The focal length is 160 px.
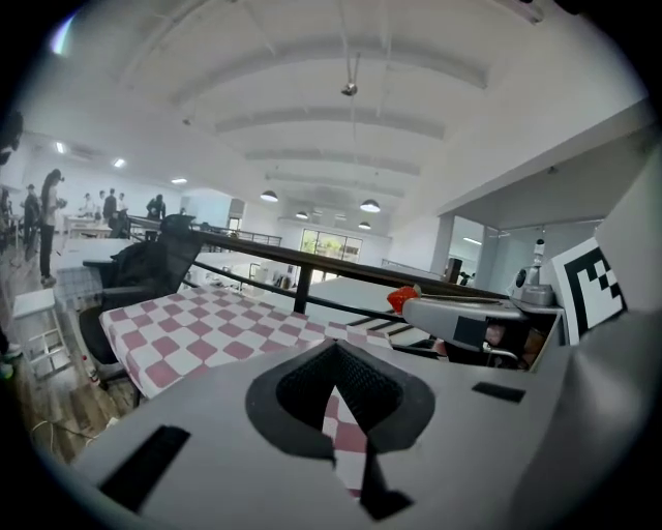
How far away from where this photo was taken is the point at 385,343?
0.584 meters

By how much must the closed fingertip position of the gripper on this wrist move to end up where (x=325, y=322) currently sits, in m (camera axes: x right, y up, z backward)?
(-0.040, -0.214, -0.573)

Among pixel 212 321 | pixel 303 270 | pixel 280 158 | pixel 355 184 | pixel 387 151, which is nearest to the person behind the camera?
pixel 212 321

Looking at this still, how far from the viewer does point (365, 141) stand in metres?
2.943

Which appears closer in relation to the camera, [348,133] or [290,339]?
[290,339]

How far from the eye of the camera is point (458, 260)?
1840 millimetres

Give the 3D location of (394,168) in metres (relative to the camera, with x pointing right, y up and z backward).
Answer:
(1.658, 2.547, -3.629)

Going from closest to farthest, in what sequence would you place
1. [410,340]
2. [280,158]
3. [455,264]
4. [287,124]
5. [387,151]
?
1. [455,264]
2. [410,340]
3. [287,124]
4. [387,151]
5. [280,158]

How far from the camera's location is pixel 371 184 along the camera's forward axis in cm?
465.2

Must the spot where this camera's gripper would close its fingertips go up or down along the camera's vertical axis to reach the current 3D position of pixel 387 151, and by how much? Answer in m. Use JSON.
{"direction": "up", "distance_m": 2.695}

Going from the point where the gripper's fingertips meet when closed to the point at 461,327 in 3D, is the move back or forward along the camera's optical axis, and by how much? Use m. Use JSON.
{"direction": "back", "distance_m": 0.024}

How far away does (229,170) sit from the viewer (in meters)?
3.544

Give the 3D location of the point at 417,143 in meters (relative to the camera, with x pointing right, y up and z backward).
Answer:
(1.794, 2.544, -2.577)

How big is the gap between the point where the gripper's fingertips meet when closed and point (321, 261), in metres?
0.649

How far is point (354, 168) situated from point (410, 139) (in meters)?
1.783

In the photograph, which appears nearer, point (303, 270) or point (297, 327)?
point (297, 327)

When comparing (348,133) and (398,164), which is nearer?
(348,133)

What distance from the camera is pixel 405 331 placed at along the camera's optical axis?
7.135ft

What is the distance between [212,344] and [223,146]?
4.933 metres

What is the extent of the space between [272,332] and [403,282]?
0.602m

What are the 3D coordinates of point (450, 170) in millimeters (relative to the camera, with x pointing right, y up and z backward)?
(2245, 1778, -2291)

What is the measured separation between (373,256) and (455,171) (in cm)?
406.8

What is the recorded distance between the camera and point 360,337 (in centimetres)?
59.9

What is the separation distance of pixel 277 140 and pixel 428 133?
11.308 ft

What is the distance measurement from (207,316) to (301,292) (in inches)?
17.55

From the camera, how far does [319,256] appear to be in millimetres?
764

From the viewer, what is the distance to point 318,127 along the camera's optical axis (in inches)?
108.06
